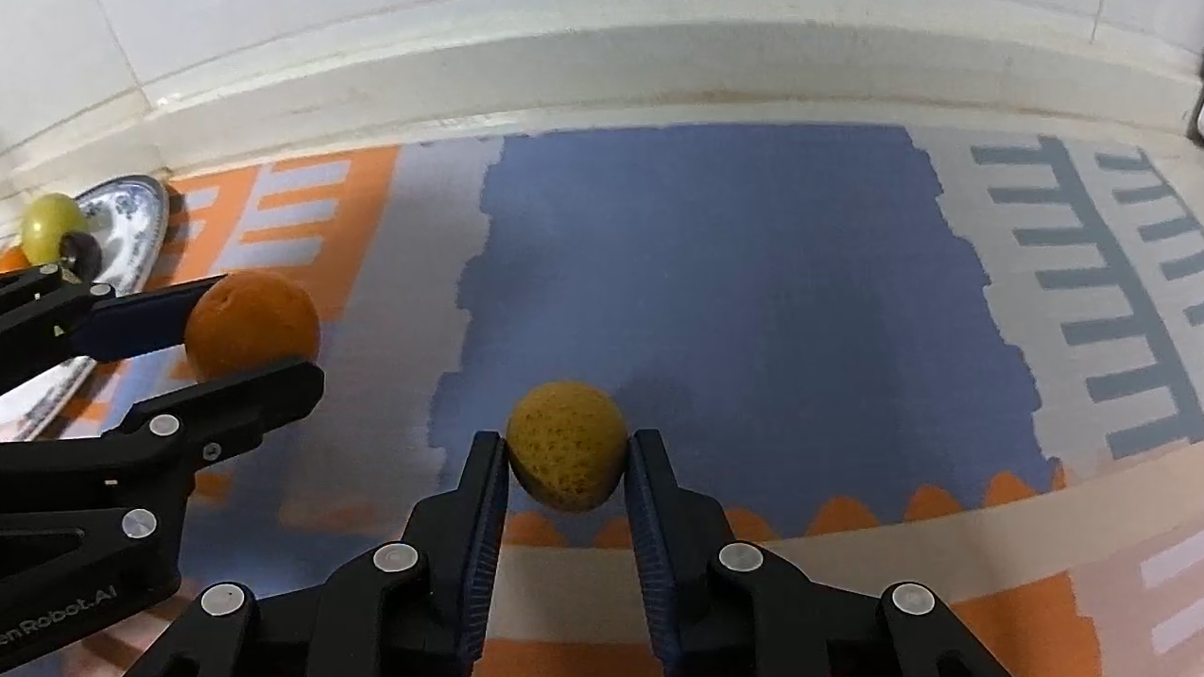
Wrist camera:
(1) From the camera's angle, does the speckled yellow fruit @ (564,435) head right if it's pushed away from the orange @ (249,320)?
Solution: Yes
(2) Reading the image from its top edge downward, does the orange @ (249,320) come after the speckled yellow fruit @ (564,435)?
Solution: No
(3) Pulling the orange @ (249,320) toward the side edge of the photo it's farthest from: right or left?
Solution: Right
